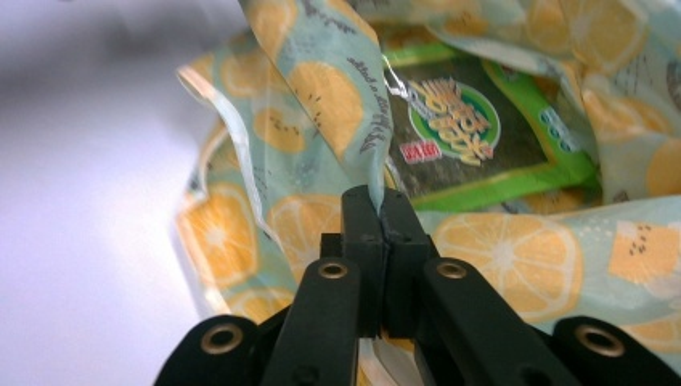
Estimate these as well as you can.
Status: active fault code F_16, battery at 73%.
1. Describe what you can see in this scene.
A black gripper is pinching the fabric of a pale green bag printed with orange and yellow fruit. The bag is open, and a green snack packet shows inside it. A plain, pale surface is visible to the left.
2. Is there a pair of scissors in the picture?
No, there are no scissors in view.
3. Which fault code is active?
The active fault code is F_16.
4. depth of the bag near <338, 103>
It's about 117 millimetres away.
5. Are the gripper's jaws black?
Yes, they are black.
